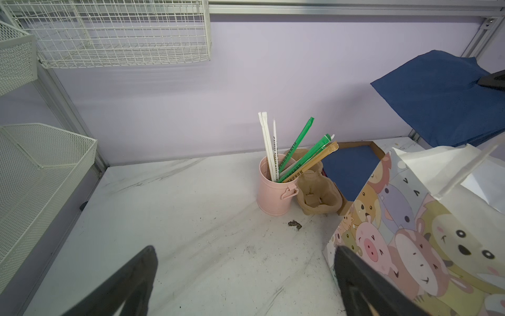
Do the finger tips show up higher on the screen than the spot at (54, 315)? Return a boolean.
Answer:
true
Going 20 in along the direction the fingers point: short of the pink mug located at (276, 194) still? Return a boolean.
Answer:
false
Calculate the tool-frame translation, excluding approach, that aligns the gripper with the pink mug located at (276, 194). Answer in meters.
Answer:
right: 0.069 m, down: 0.166 m
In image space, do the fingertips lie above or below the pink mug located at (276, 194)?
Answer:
below
